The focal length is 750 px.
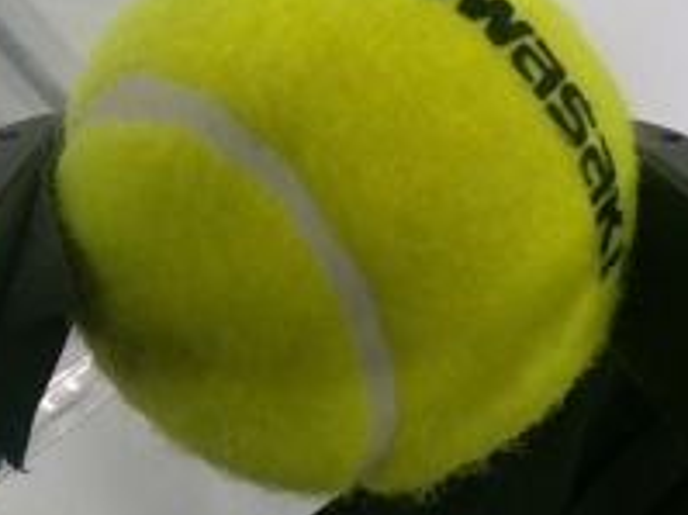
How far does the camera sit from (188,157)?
0.264ft

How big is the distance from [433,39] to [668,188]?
36mm

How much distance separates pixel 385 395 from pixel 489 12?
45 mm

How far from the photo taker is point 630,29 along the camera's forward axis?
252 mm

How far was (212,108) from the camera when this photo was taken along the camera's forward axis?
0.079 metres

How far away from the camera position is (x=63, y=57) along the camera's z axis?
7.53 inches

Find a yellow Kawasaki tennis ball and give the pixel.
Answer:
(344, 202)

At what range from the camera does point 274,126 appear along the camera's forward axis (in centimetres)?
7.7

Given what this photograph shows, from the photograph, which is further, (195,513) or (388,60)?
(195,513)

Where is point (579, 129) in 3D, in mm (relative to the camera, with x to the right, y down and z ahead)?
(26, -14, 84)

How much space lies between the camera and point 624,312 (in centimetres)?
10.3

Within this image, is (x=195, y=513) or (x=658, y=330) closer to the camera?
(x=658, y=330)

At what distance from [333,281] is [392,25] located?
28mm

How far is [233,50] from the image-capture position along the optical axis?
79 mm

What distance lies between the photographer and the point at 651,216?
0.097 meters

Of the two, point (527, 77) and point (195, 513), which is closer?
point (527, 77)

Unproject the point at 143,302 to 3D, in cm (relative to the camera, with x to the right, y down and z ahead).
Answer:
(-2.4, 0.5, 9.0)
